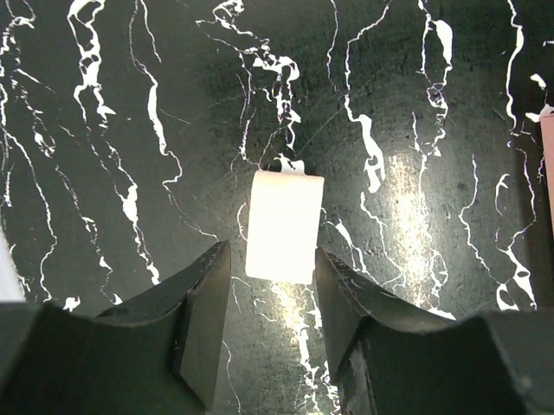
Q: Find the distance between the surface at <165, 267> and the surface at <291, 197>. Report lengths in centimeters. Tell me briefly.
A: I get 11.8 cm.
Q: Depth comparison between the surface at <507, 103> and the surface at <283, 326>: which is farther? Tell me briefly.
A: The surface at <283, 326> is further.
Q: If you measured straight from the surface at <95, 296> to the surface at <396, 97> with a ruler, what would you get? Report lengths in centimeters. Tell me briefly.
A: The distance is about 26.9 cm.
Q: I want to know how far the surface at <250, 400> is from the surface at <283, 326>. Report lengths in centimeters. Tell me briefly.
A: Best guess: 7.1 cm.
Q: Guess how far the surface at <291, 197> is from the lens. Report lengths in centimeters. Tell me briefly.
A: It's 20.5 cm away.
